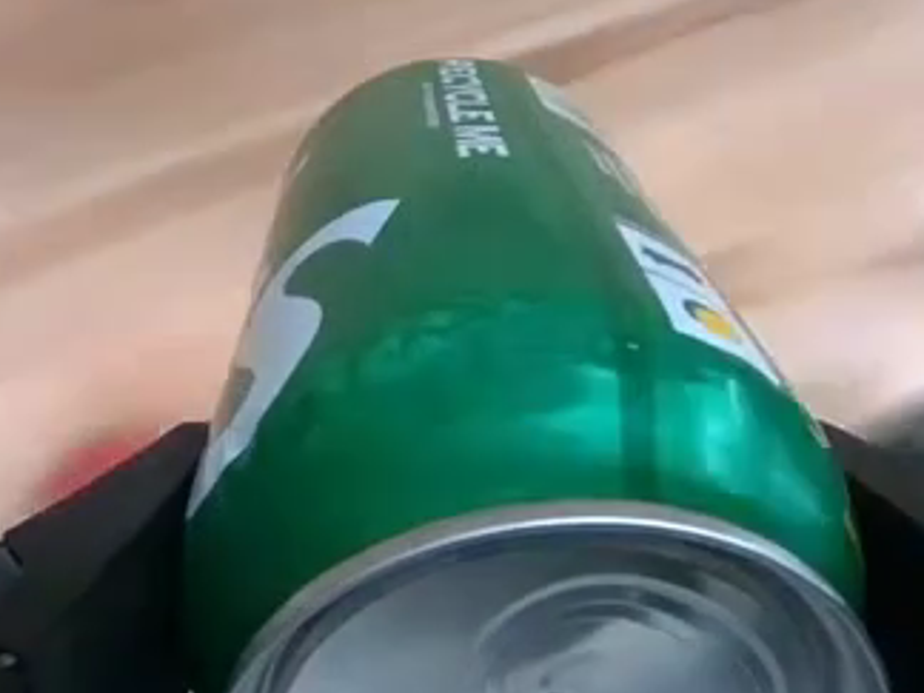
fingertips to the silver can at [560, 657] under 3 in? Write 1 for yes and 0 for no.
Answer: 1
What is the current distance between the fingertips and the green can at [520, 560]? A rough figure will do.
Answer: 4 cm
